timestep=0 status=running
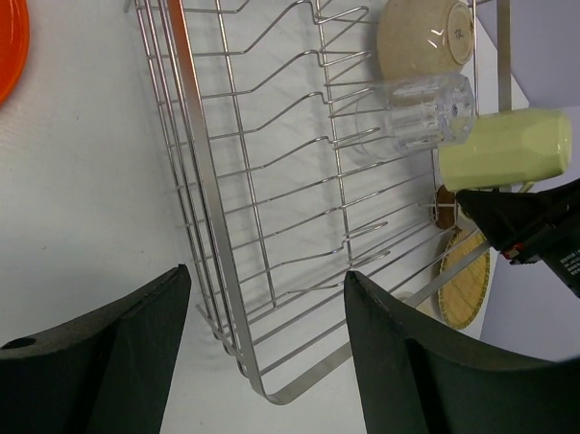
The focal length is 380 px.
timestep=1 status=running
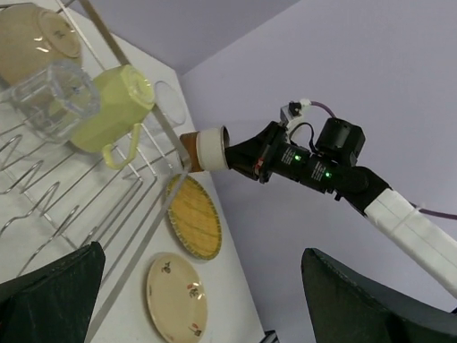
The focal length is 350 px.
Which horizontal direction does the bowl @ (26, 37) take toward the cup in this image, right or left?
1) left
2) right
2
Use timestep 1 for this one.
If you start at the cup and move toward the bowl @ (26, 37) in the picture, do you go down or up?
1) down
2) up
2
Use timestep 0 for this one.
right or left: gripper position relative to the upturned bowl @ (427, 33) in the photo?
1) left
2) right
1
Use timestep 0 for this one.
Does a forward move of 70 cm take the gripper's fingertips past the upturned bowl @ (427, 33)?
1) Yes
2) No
1
